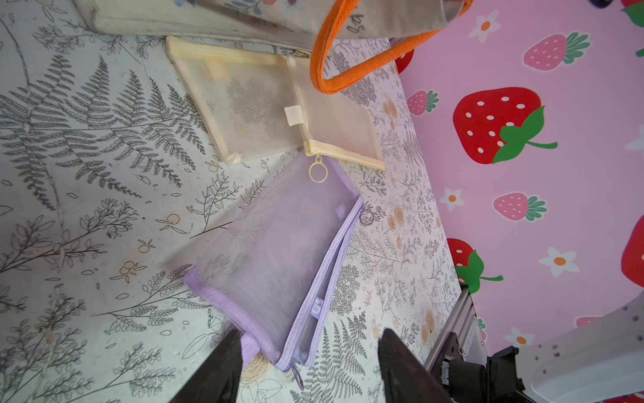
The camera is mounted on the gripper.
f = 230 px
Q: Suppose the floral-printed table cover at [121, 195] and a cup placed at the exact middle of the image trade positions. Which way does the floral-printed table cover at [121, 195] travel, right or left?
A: right
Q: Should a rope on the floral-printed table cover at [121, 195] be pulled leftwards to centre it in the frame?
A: no
